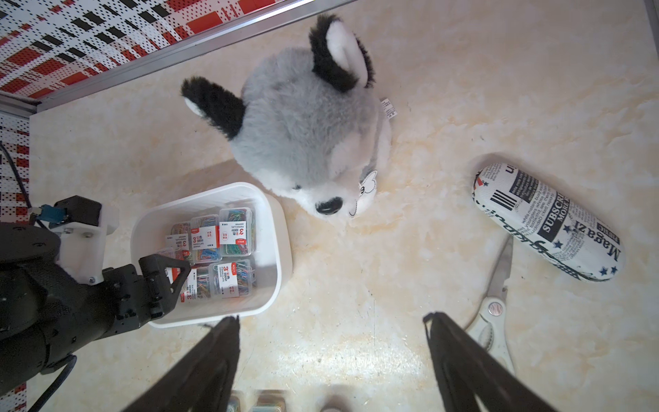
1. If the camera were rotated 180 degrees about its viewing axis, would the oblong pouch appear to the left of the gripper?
yes
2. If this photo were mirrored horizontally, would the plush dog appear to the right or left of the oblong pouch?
right
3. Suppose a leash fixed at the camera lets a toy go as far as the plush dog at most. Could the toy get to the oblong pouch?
no
